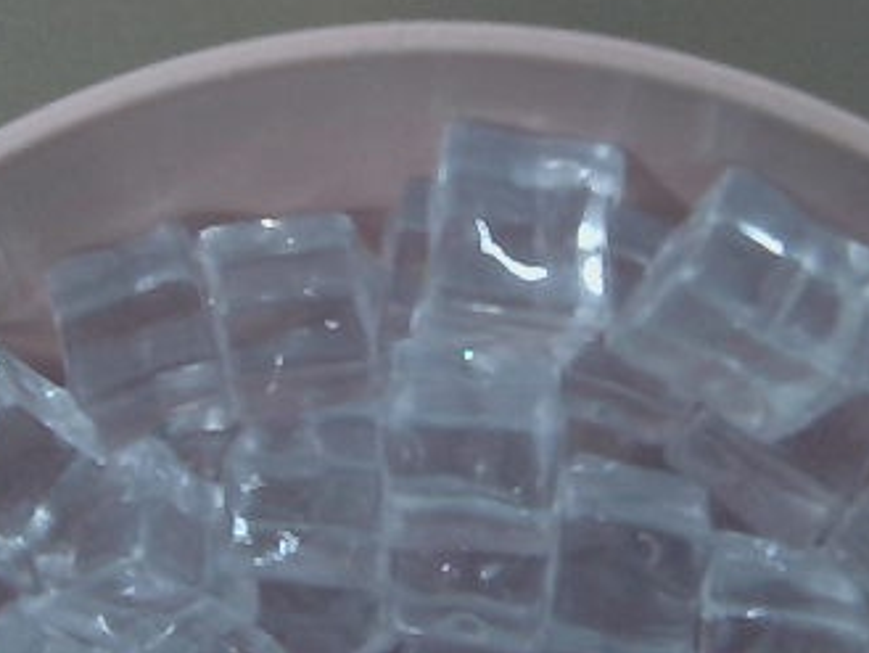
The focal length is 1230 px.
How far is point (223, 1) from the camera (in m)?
0.241
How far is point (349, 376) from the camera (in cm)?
16.8
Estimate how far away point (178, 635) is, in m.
0.165
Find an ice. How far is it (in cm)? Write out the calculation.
Position in the image: (754, 313)
Edge pixels: (660, 252), (865, 377)
Size in the image = sqrt((865 - 660)**2 + (377 - 252)**2) = 240 px
True size ~ 3.0 cm
Depth = focal length * true size / size in the image = 1230 * 3.0 / 240 = 15.4 cm
